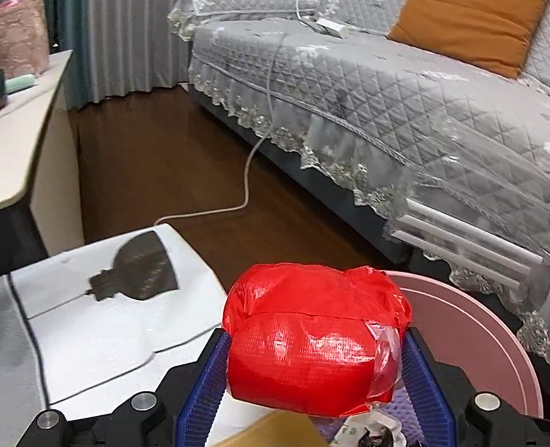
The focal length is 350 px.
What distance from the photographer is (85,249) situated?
22.8 cm

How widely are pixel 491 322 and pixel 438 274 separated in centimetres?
29.7

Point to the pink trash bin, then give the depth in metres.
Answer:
(492,330), 0.276 metres

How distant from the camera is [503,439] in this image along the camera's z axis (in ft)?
0.169

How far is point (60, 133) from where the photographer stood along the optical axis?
1.527 ft

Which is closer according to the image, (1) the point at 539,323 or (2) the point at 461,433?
(2) the point at 461,433

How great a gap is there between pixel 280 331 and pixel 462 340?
0.937 ft

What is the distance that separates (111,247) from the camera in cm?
23.7

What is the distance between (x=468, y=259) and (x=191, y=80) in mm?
1373

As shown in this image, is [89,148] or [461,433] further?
[89,148]

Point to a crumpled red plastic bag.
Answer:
(312,339)

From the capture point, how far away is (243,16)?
4.576 ft

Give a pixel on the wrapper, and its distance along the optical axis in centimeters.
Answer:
(464, 229), 47.5 centimeters

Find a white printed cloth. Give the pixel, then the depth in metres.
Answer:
(103, 330), 0.206 metres

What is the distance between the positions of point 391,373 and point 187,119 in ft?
5.018

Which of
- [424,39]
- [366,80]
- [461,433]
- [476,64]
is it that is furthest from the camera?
[424,39]

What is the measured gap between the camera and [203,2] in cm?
128.4

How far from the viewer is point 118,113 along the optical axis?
158.0 cm

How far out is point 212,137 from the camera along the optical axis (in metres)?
1.299

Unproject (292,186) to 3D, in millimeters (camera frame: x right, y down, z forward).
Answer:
(49, -106, 996)

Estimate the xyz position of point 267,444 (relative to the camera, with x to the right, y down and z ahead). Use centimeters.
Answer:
(-0.7, 11.2, 15.1)

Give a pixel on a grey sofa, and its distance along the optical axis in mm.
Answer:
(430,105), 480 mm
